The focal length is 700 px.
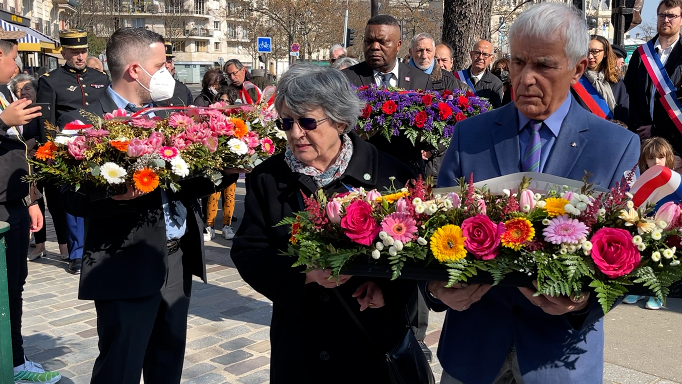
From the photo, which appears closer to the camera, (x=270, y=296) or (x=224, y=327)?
(x=270, y=296)

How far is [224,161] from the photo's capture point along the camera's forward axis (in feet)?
11.9

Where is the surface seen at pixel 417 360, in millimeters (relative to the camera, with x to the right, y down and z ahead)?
(295, 644, 2674)

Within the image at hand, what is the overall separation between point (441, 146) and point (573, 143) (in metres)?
3.01

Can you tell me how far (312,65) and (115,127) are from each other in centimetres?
112

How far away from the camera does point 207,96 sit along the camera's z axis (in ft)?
33.7

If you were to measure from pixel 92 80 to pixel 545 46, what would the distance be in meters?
7.59

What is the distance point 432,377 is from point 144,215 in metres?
1.72

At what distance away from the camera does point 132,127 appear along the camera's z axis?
11.4 feet

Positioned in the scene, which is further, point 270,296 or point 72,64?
point 72,64

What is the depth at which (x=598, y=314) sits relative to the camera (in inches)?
85.8

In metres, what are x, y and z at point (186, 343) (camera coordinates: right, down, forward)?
(-1.24, 1.23, 5.76)

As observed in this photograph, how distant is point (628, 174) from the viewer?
2.33 metres

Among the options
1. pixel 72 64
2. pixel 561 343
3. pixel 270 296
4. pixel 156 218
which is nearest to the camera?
pixel 561 343

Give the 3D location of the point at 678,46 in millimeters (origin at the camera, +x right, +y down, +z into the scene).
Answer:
(3399, -1462, 6827)

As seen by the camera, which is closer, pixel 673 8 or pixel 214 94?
pixel 673 8

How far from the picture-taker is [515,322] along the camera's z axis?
2.34 metres

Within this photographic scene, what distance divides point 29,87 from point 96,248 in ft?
23.9

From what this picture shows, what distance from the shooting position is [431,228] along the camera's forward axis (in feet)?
6.91

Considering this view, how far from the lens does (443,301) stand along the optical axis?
89.1 inches

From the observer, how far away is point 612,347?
5.43 m

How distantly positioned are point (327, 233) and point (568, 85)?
38.4 inches

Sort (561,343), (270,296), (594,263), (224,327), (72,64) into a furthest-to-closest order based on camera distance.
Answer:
(72,64), (224,327), (270,296), (561,343), (594,263)
